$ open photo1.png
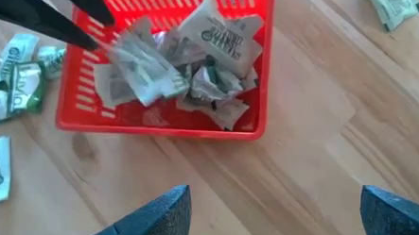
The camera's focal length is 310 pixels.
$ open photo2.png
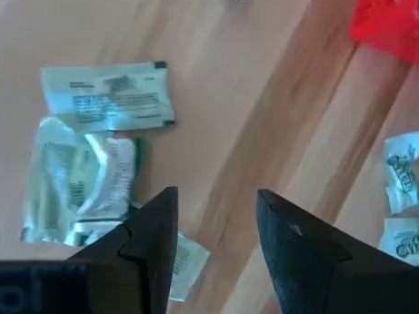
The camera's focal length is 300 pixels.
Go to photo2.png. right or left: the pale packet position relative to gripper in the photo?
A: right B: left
A
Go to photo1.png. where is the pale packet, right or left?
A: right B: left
B
